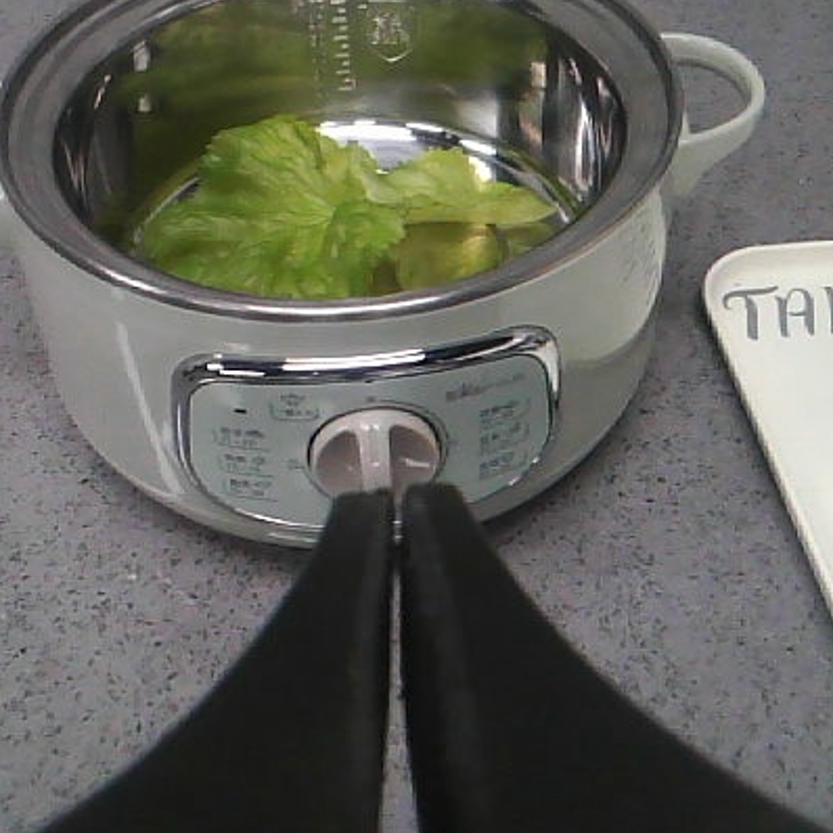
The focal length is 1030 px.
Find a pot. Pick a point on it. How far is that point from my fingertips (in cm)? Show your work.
Where the fingertips would meet: pixel (388, 555), depth ≈ 12.0 cm
Pot: pixel (248, 409), depth ≈ 29.7 cm
Forward = object depth - fingertip depth = 29.7 - 12.0 = 17.7 cm
Right of the fingertips ≈ -4.0 cm
Down from the fingertips ≈ 0.2 cm
Distance = √(forward² + right² + down²) = √(17.7² + (-4.0)² + 0.2²) = 18.1 cm
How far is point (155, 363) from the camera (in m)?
0.30
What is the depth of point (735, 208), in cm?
51.4
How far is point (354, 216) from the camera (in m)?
0.39
